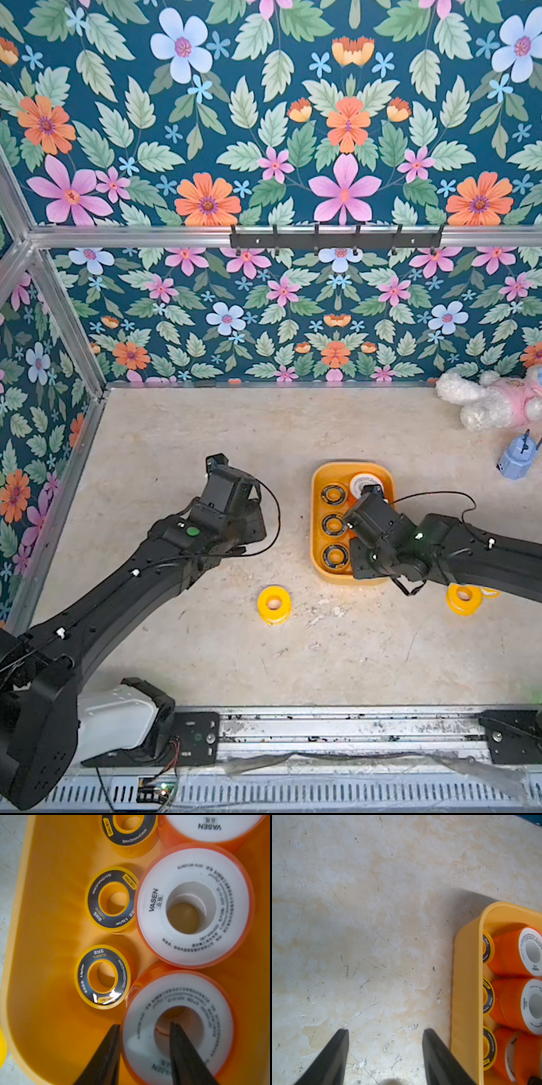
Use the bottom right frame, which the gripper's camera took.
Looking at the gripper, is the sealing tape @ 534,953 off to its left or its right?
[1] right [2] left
[1] right
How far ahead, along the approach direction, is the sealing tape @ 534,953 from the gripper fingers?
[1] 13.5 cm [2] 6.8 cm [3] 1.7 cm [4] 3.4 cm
[1] 13.5 cm
